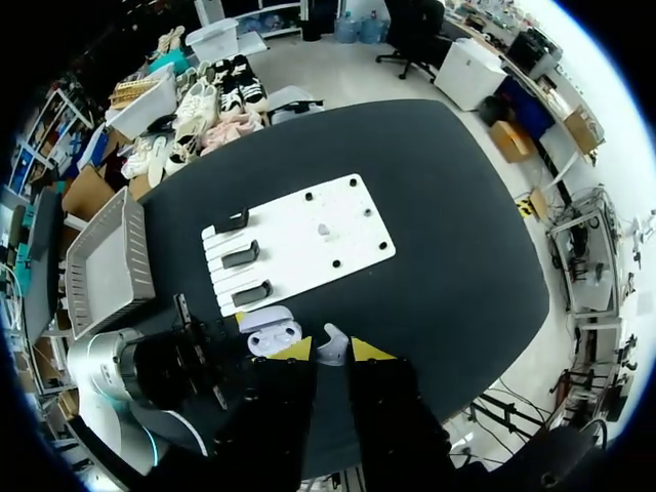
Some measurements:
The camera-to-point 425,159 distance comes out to 0.392 m.
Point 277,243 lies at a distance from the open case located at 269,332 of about 0.183 m.
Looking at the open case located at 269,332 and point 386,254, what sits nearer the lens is the open case located at 269,332.
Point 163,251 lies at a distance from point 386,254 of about 0.417 m.
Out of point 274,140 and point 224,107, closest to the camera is point 274,140.
